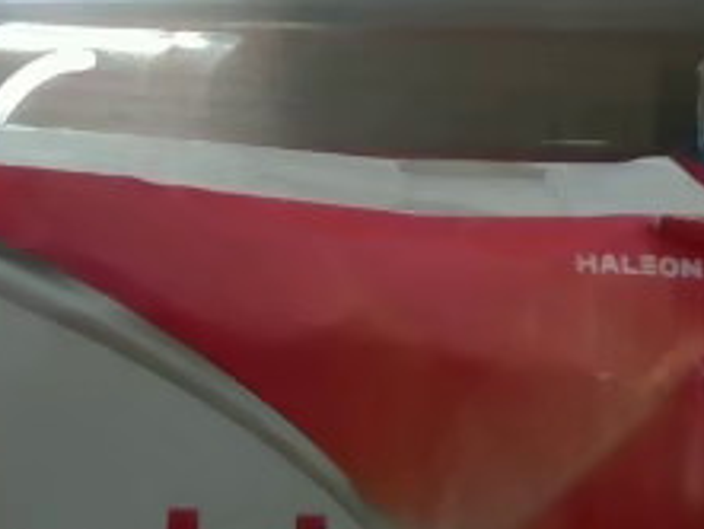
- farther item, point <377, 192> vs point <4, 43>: point <4, 43>
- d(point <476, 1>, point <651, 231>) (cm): 6.9
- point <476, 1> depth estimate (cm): 13.2
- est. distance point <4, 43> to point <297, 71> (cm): 5.1
